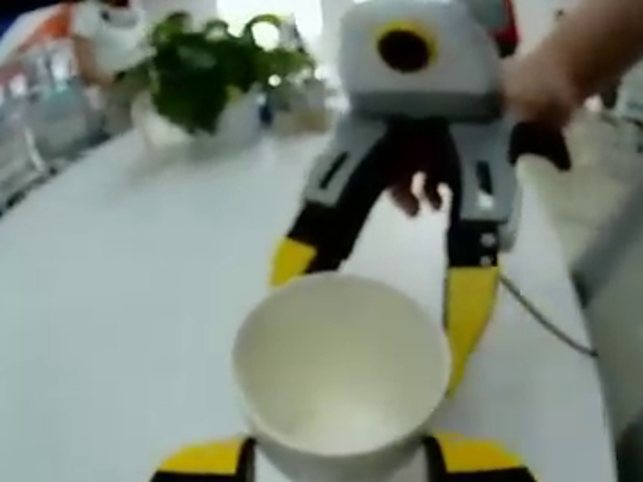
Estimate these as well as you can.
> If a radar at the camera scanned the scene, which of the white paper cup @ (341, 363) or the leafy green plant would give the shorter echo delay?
The white paper cup
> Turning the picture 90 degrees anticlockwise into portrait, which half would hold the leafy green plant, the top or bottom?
Bottom
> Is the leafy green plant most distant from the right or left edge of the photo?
Right
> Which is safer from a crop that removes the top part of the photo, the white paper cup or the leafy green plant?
The white paper cup
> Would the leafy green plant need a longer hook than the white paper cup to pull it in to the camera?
Yes
